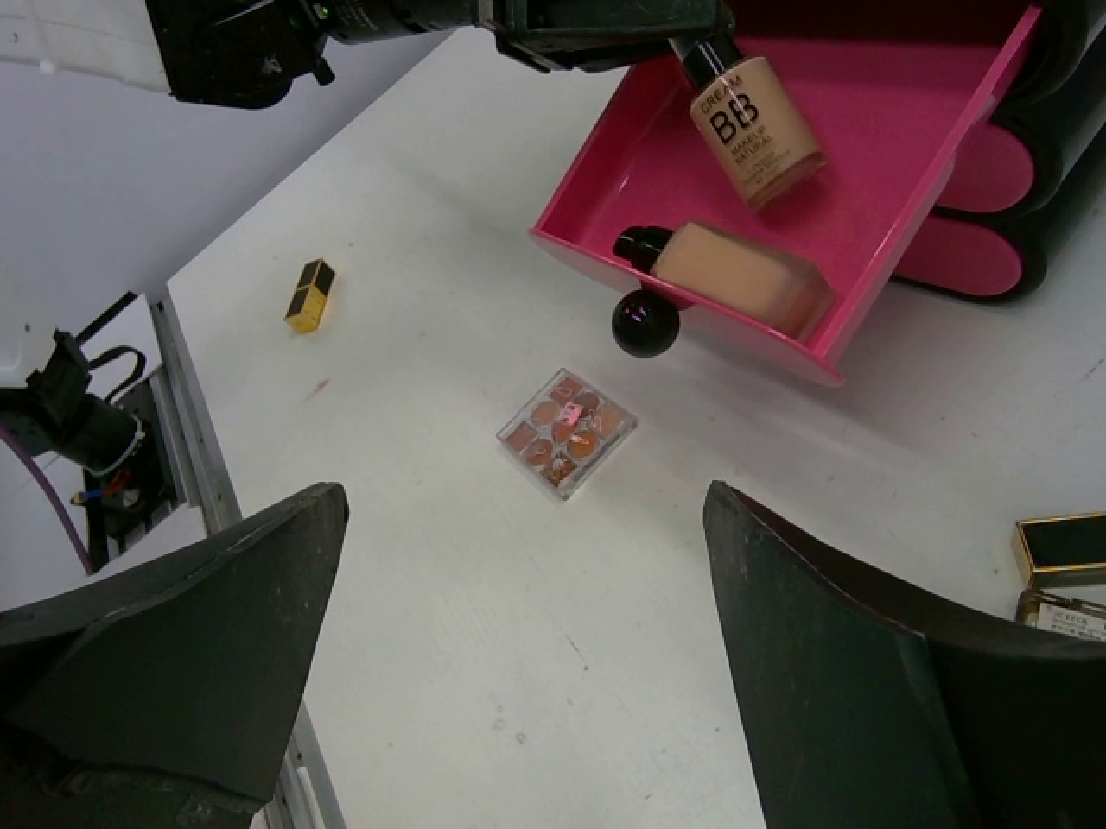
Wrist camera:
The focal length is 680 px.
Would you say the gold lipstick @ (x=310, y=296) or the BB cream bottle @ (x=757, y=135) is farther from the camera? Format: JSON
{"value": "gold lipstick"}
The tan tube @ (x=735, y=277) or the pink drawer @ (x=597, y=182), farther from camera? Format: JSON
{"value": "pink drawer"}
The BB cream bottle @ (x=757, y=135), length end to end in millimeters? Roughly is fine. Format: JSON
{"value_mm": 70}
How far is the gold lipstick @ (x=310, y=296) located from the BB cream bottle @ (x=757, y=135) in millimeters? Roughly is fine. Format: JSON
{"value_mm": 476}
